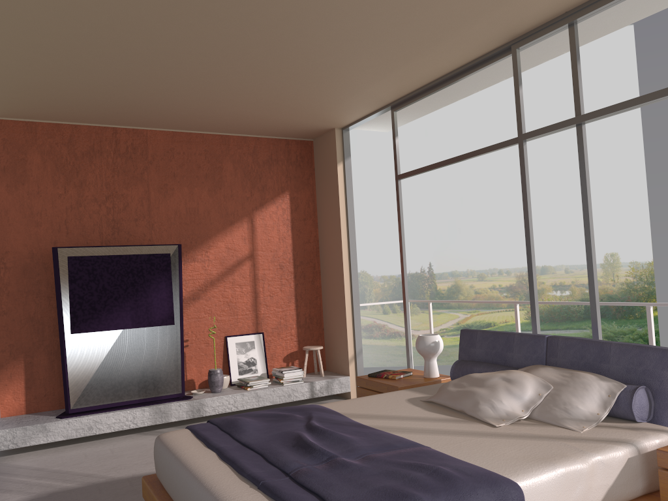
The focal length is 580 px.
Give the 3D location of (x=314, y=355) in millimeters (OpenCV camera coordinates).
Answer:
(-229, 1256, 6895)

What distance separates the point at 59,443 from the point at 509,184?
66.3ft

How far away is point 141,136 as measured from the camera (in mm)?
6274

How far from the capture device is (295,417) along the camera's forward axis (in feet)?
11.2

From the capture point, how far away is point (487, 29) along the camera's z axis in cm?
423

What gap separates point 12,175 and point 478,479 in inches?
208

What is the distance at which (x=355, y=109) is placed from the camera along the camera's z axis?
6060mm

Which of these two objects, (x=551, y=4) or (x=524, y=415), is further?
(x=551, y=4)

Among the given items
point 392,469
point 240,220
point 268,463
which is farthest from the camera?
point 240,220

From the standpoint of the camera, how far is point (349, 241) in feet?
22.1

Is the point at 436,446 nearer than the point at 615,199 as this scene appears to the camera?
Yes

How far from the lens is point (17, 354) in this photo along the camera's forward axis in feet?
18.3

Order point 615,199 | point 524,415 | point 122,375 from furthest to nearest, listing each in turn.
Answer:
point 615,199
point 122,375
point 524,415

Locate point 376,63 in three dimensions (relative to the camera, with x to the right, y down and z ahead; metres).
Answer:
(0.35, -1.55, 4.78)

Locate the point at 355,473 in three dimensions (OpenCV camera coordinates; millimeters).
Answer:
(90, 923, 2390)

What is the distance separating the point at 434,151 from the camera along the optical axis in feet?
76.5

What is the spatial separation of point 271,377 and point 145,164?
111 inches

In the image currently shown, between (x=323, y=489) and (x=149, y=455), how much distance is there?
3.18m

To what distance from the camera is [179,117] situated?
600 centimetres

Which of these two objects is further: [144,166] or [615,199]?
[615,199]

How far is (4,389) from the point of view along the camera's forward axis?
5.50 meters

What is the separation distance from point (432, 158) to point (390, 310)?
20.9 ft

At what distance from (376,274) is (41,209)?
729 inches
